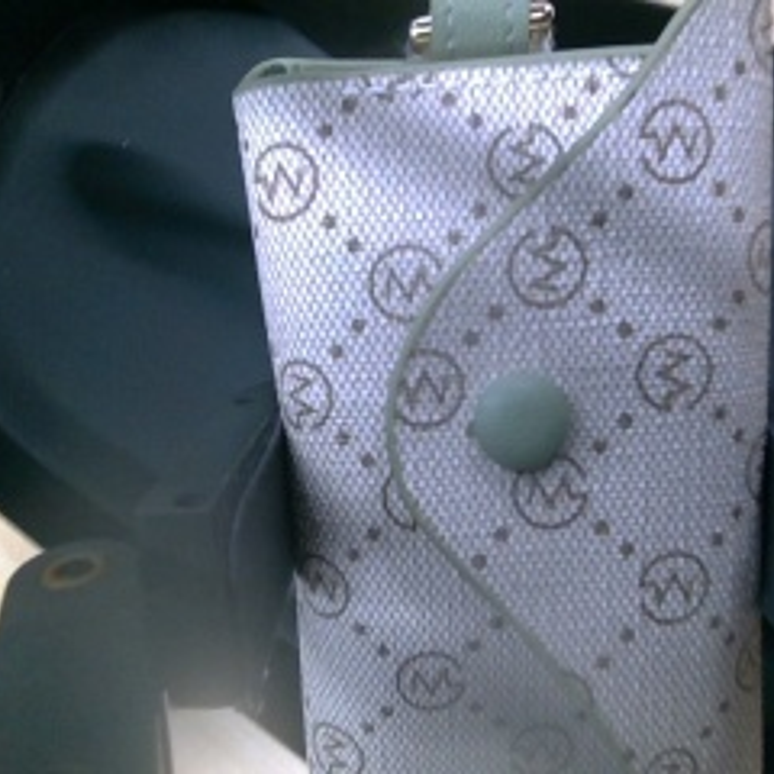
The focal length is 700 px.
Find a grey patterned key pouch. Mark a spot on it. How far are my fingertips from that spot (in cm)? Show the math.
Where the fingertips would meet: at (502, 427), depth ≈ 11.2 cm
Grey patterned key pouch: at (511, 198), depth ≈ 7.2 cm
Forward = object depth − fingertip depth = 7.2 − 11.2 = -4.0 cm
Right of the fingertips ≈ -0.2 cm
Down from the fingertips ≈ -2.6 cm
Total distance = √(forward² + right² + down²) = √((-4.0)² + (-0.2)² + (-2.6)²) = 4.8 cm
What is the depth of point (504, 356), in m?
0.075
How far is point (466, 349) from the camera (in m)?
0.075
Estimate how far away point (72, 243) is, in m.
0.217
